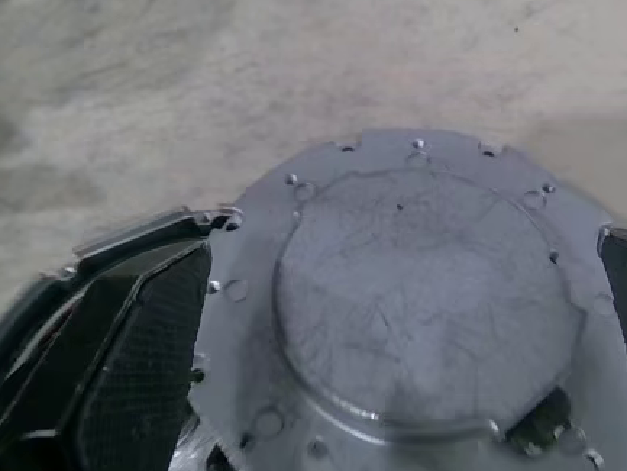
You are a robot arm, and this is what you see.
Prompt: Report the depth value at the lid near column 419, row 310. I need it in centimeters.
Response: 11 centimetres.

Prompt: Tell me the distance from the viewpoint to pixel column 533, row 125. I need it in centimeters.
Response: 16 centimetres.

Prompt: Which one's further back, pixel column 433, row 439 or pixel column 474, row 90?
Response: Pixel column 474, row 90.

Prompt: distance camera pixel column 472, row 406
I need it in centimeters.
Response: 10 centimetres.

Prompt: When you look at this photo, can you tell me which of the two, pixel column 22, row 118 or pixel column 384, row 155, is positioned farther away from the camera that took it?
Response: Pixel column 22, row 118.

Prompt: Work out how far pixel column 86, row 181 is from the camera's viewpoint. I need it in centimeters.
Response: 18 centimetres.

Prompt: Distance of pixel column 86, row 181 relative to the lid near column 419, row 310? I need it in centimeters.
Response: 12 centimetres.

